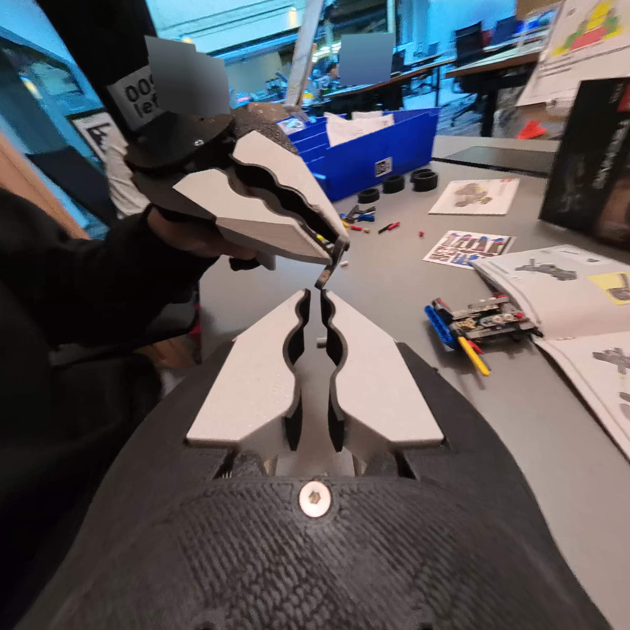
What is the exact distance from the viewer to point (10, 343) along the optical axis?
0.713 ft

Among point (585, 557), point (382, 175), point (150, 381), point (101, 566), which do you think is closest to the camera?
point (101, 566)

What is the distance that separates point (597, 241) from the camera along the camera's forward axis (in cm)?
29.1

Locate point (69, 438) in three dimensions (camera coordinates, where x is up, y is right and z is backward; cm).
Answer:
(-10.4, -20.7, -22.3)

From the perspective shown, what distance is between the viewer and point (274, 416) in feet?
0.226

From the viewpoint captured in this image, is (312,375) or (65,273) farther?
(65,273)

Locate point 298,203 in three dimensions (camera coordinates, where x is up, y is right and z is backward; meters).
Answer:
(0.061, -0.009, -0.145)

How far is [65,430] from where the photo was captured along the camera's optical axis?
227mm

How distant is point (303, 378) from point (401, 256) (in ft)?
0.716

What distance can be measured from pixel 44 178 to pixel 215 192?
4.583 metres

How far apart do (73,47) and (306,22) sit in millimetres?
1565

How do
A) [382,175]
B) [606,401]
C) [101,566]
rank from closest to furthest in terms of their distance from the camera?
[101,566], [606,401], [382,175]

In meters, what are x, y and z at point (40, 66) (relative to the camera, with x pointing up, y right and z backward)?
(3.574, -3.952, -3.806)

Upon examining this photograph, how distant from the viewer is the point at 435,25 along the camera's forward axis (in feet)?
15.800

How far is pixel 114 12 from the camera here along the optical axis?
0.126 metres

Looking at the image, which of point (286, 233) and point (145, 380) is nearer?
point (286, 233)

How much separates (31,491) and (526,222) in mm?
552

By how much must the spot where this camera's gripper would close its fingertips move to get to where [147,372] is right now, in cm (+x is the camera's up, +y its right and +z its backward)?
(-8.9, -21.7, -19.0)

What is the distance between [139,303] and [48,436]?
0.140 meters

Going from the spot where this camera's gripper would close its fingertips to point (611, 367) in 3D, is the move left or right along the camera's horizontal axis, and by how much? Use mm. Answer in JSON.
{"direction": "right", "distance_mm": 204}

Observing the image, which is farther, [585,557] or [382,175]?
[382,175]

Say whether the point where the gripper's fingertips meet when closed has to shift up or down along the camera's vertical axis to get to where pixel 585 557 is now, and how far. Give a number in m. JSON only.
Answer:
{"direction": "down", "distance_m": 0.130}

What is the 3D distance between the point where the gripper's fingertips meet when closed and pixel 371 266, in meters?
0.221

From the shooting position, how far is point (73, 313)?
292 millimetres

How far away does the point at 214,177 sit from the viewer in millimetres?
151

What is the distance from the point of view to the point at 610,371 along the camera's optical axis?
18.1 centimetres

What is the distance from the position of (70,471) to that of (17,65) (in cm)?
607.8
